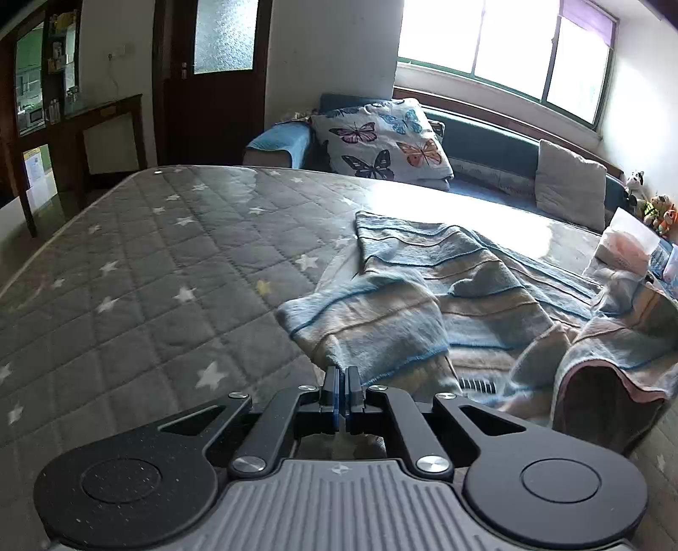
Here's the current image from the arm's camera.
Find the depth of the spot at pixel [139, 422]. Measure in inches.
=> 6.9 in
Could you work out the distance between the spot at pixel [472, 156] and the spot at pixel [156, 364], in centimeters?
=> 191.5 cm
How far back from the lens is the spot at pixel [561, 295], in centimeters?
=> 34.2 cm
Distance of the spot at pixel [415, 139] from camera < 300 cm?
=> yes
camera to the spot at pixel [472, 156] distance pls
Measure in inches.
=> 64.3 in
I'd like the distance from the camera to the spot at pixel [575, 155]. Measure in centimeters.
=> 144.6 cm
